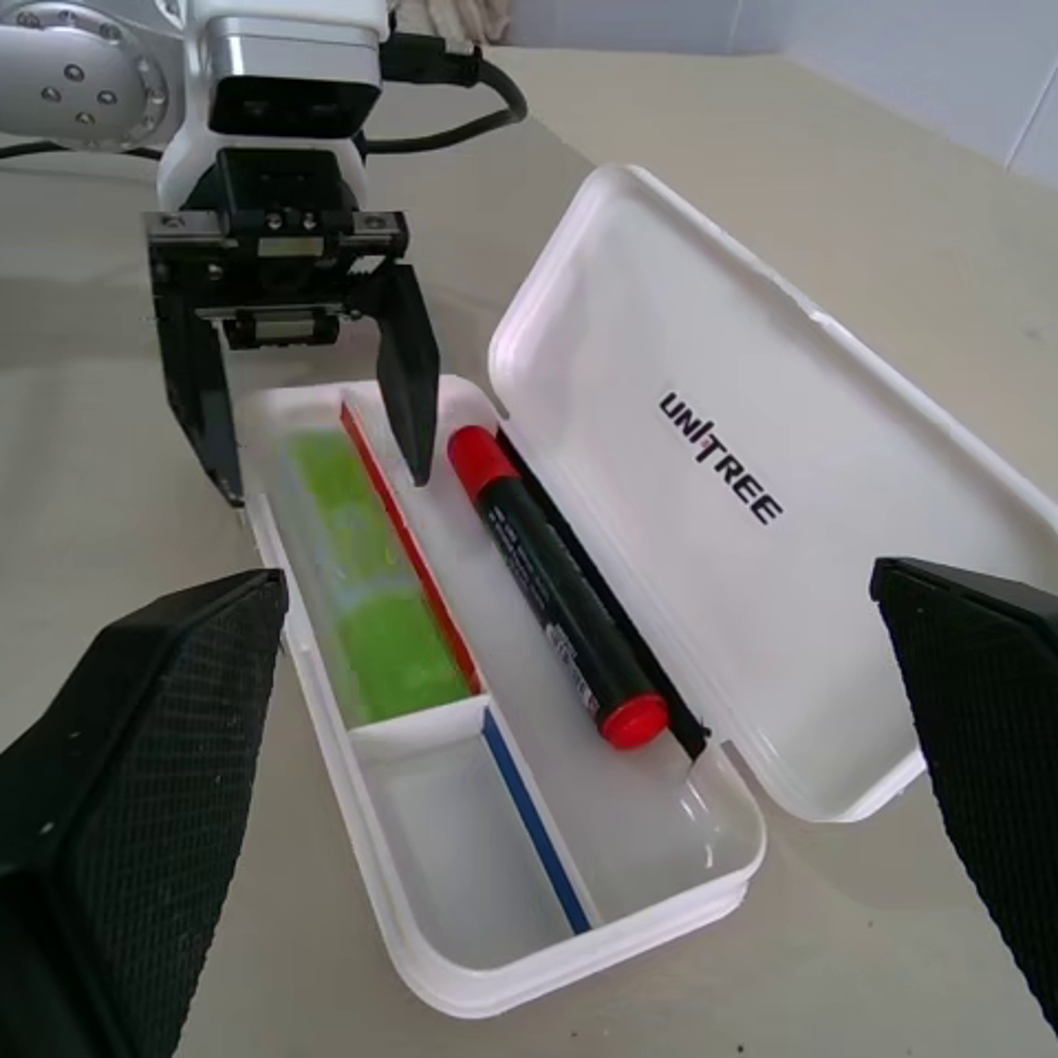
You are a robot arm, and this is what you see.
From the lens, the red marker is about 22 centimetres away.
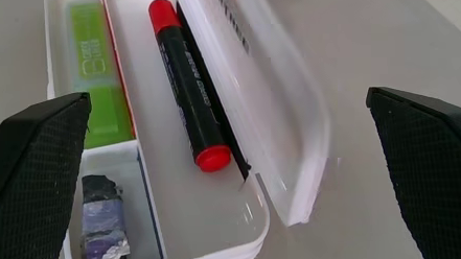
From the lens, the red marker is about 19 centimetres away.
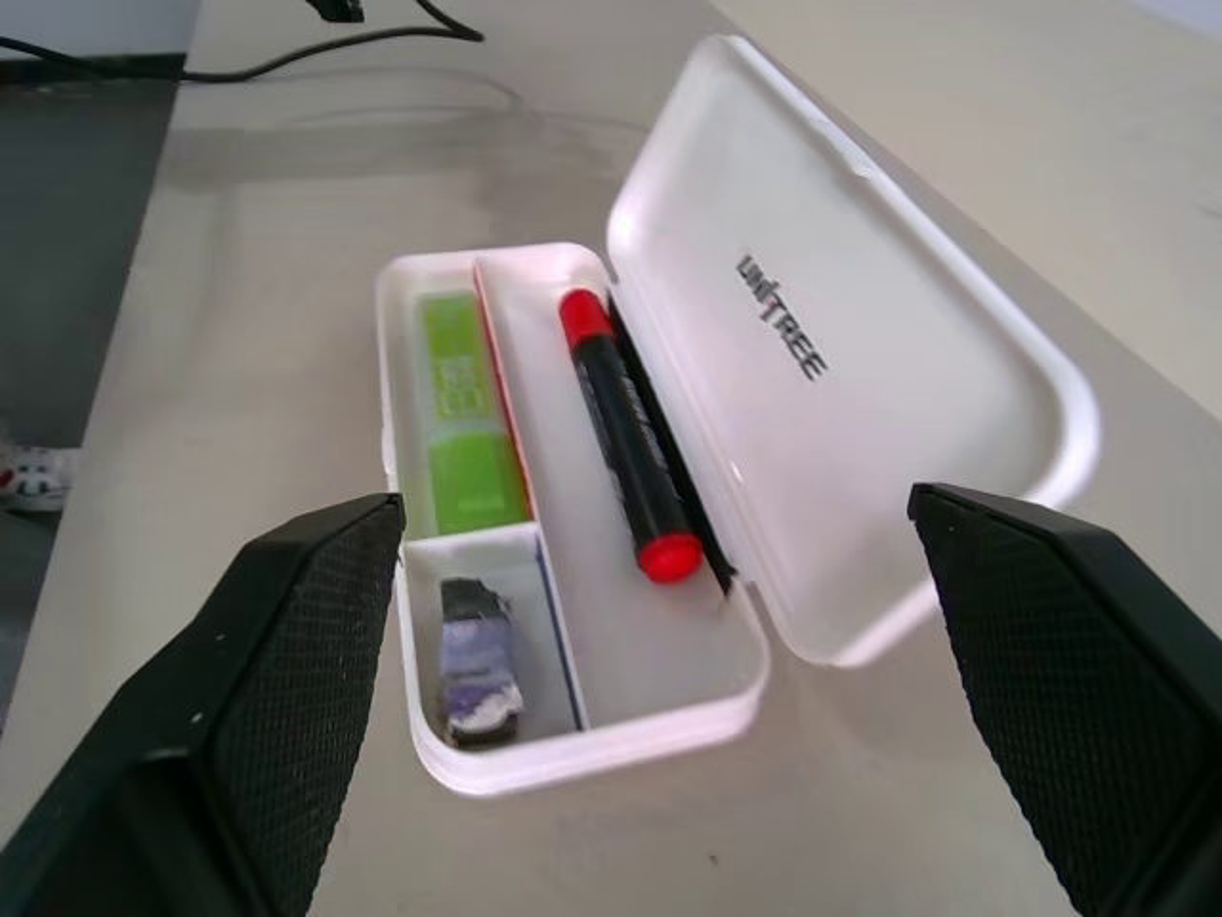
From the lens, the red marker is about 20 centimetres away.
